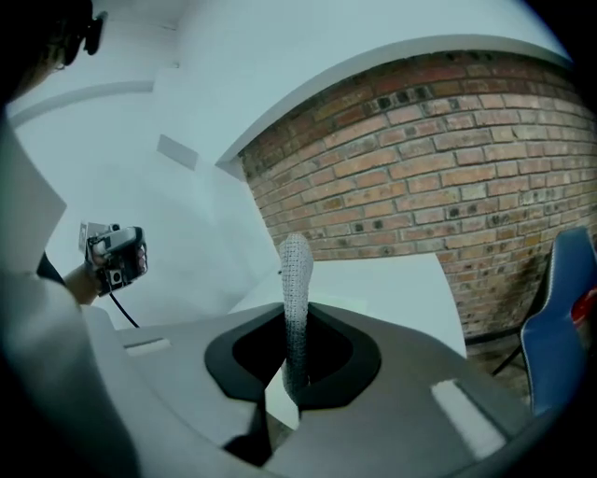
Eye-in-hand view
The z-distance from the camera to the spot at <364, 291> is 430 mm.
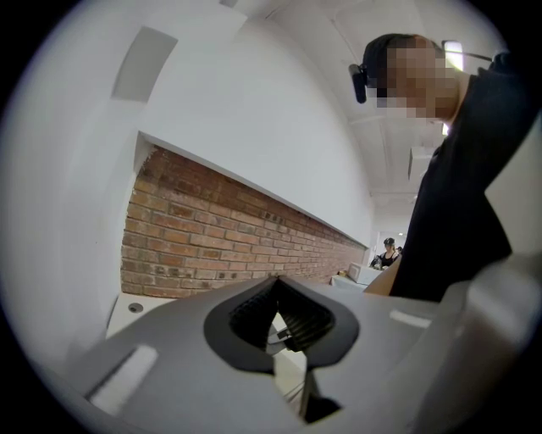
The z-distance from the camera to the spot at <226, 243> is 673 mm.
